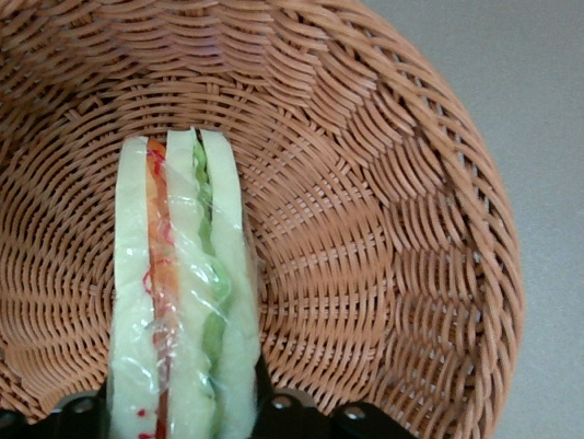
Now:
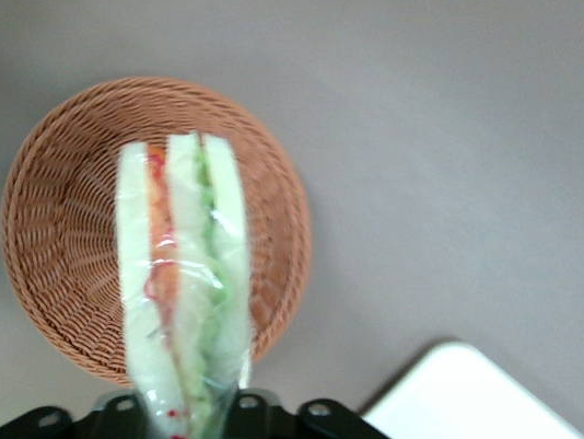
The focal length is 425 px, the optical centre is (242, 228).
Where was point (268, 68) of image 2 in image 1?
[494, 31]
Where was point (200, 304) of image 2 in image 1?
moved
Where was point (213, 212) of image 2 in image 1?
moved
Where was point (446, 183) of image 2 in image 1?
out of view
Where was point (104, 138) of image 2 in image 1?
[114, 73]
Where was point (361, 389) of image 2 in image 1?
out of view
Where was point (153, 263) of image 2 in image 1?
moved
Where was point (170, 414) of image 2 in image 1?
moved
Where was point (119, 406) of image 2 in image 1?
on the gripper
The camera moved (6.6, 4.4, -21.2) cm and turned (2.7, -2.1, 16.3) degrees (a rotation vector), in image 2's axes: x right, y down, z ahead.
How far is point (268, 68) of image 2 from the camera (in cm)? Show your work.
In image 1: (494, 31)
Lens distortion: small
Corrected for the turn = (494, 31) rotated by (-2.7, 2.1, -16.3) degrees = (446, -13)
Disparity in x = 446 − 268 = 178 px
Pixels from centre = 446 − 242 = 204 px
Depth = (focal length × move right − pixels from centre × move ahead) ÷ disparity = (425 × 6.6 − 204 × (-21.2)) ÷ 178 = (2805 − (-4324.8)) ÷ 178 = 7129.8 ÷ 178 = 40.1 cm
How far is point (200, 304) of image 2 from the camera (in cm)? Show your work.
In image 1: it moved, so can't triangulate
Depth ≈ 12.5 cm
